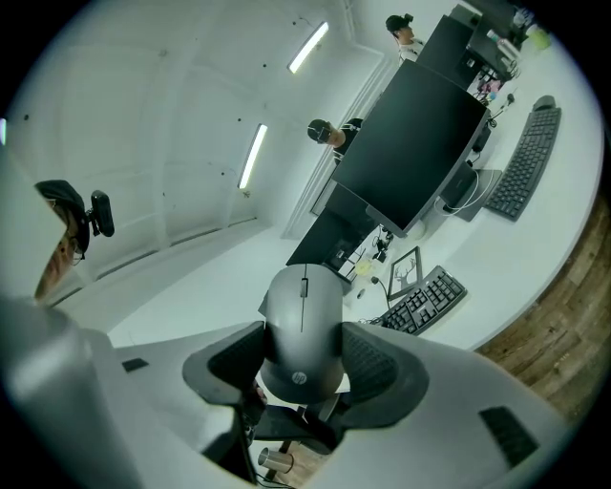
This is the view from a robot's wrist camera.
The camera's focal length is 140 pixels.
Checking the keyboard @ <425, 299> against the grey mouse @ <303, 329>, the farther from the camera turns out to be the keyboard.
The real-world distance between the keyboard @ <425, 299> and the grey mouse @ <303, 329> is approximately 0.39 metres.
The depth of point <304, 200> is 3.46 metres.
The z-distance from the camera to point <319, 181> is 3.28 metres.
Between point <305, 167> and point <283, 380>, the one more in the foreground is point <283, 380>.
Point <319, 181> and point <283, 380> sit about 3.63 metres from each other.
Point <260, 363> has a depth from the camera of 0.09 metres.
